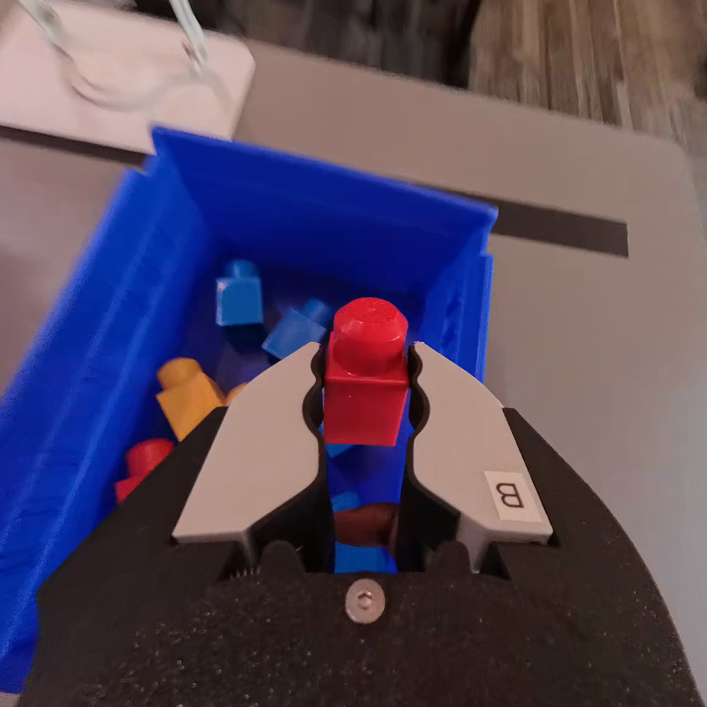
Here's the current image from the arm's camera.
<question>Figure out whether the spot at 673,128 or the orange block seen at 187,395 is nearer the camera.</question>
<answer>the orange block seen at 187,395</answer>
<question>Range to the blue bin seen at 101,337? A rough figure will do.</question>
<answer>189 millimeters</answer>
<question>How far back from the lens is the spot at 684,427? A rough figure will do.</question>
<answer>277 millimeters</answer>
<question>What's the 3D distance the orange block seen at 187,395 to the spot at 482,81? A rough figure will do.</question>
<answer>1857 millimeters</answer>
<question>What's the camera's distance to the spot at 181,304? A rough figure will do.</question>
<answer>254 millimeters</answer>
